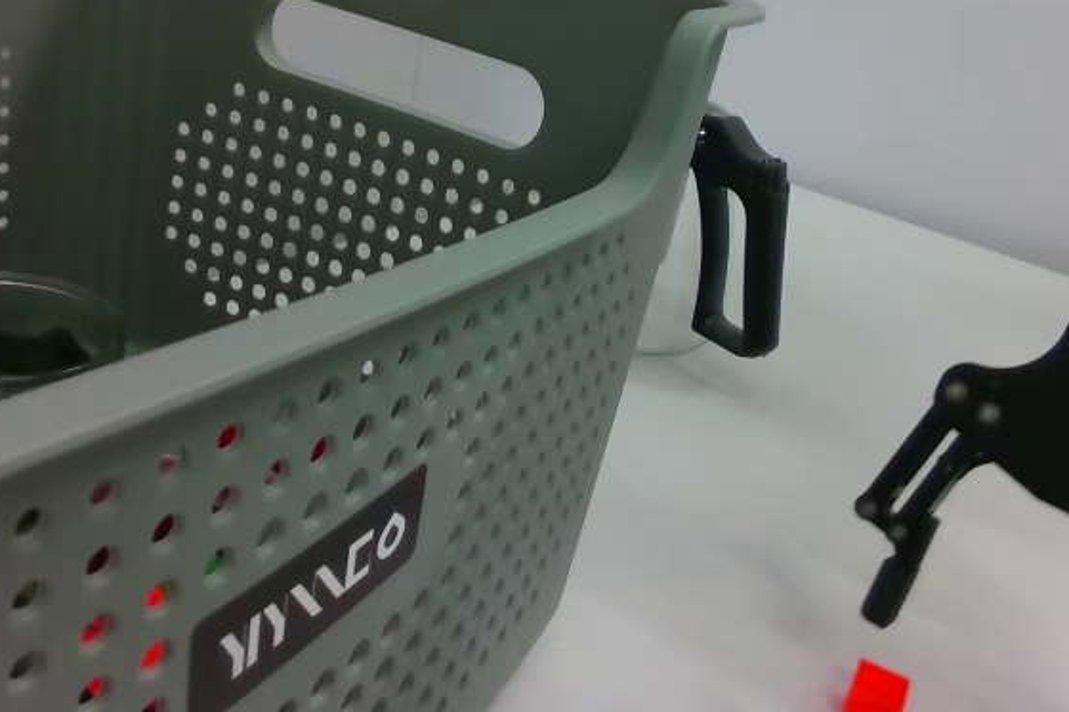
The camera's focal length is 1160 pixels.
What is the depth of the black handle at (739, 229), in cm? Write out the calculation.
Physical size ≈ 10.6 cm
Edges: (739, 119), (739, 354)
Size in the image = 354 - 119 = 235 px
Distance from the camera = focal length * physical size / size in the image = 1160 * 10.6 / 235 = 52.3 cm
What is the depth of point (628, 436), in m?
0.481
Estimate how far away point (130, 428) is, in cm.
13.4
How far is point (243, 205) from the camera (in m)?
0.424
